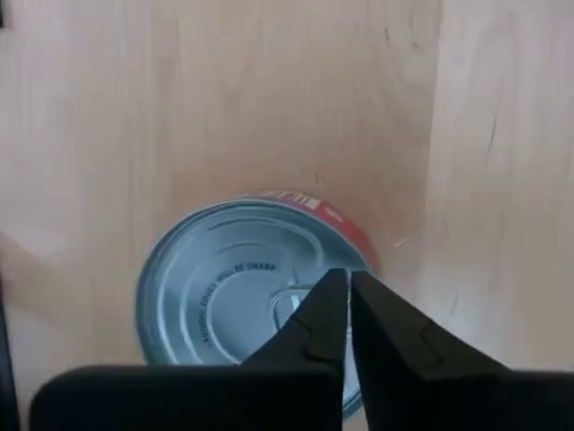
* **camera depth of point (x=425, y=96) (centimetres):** 13.3
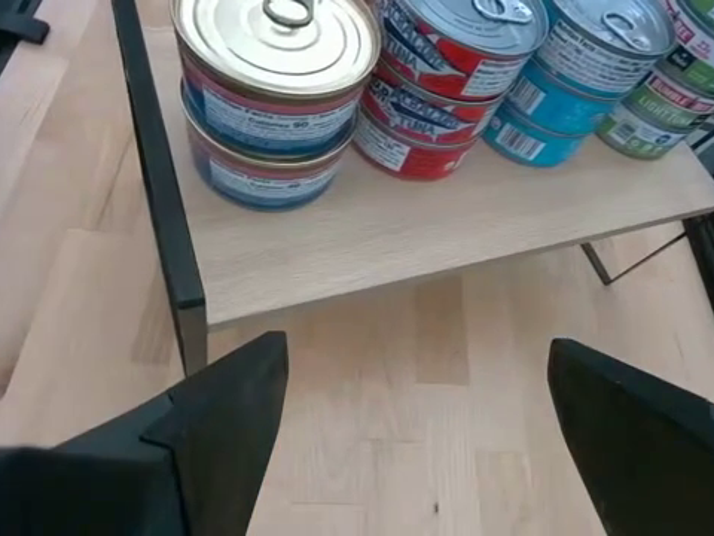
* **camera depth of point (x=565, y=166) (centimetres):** 32.9
